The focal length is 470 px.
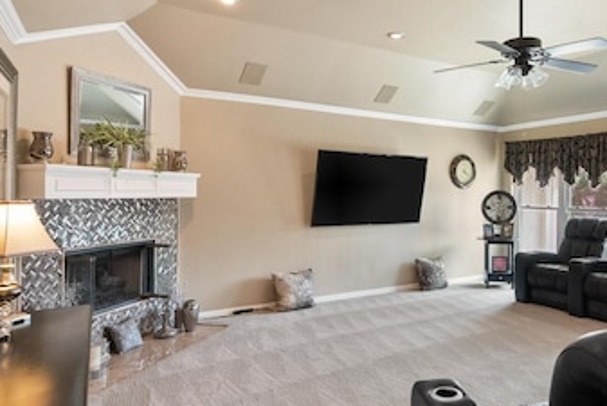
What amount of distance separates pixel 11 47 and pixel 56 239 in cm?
143

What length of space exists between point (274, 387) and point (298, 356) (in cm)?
65

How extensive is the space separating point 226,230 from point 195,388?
7.79ft

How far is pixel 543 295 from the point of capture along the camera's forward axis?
5.61 m

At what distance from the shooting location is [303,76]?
18.8 feet

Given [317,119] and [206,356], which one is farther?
[317,119]

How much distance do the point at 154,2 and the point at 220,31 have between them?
83 centimetres

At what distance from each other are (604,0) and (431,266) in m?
4.27

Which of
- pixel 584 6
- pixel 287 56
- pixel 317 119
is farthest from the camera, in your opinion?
pixel 317 119

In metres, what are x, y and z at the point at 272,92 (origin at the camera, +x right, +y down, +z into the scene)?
(-0.31, -1.34, 5.97)

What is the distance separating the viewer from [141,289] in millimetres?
5317

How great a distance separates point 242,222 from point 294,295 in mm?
1080

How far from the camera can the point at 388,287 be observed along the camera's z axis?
678 centimetres

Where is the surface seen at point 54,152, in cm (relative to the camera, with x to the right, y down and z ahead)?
(-184, -40, 417)

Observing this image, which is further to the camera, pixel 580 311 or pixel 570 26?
pixel 580 311

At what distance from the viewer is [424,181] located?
6883 millimetres

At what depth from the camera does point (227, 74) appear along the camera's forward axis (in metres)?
5.56

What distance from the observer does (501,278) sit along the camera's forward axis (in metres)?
6.77

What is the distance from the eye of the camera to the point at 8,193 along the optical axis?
11.2 ft

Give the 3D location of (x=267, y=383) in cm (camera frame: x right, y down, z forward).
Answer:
(-23, 138, 382)

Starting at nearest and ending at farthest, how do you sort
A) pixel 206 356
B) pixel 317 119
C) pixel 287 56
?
pixel 206 356
pixel 287 56
pixel 317 119

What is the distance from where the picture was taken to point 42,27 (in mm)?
3764

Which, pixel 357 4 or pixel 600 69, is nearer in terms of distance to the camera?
pixel 357 4
